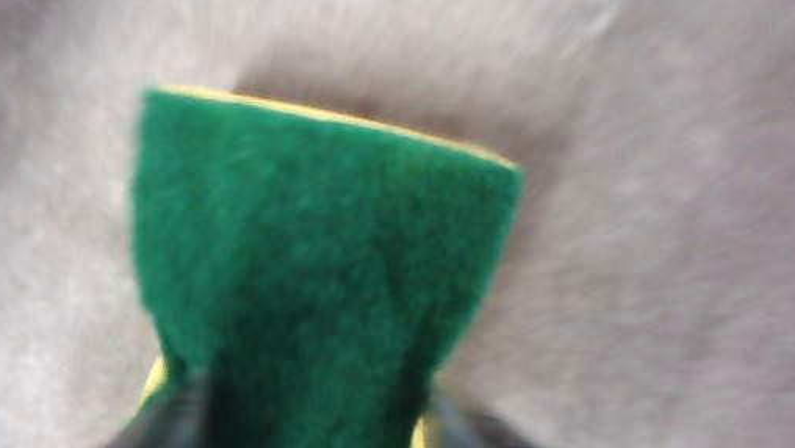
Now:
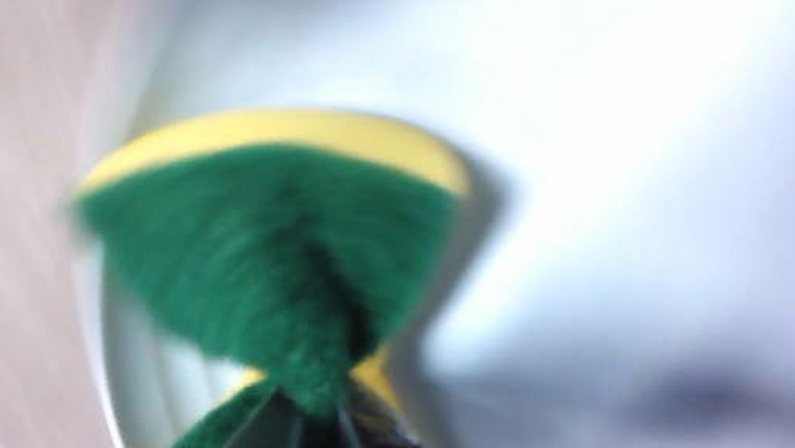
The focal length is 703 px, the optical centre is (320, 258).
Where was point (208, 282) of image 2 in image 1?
moved
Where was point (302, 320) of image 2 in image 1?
moved
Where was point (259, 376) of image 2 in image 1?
moved
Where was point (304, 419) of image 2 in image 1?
on the gripper
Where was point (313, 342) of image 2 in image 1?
moved
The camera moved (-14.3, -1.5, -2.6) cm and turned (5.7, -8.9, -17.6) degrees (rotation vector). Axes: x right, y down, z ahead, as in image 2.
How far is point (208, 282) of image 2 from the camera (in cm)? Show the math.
Match in image 1: it moved, so can't triangulate
Depth ≈ 17.7 cm
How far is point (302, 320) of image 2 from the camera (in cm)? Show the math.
Match in image 1: it moved, so can't triangulate
Depth ≈ 15.5 cm
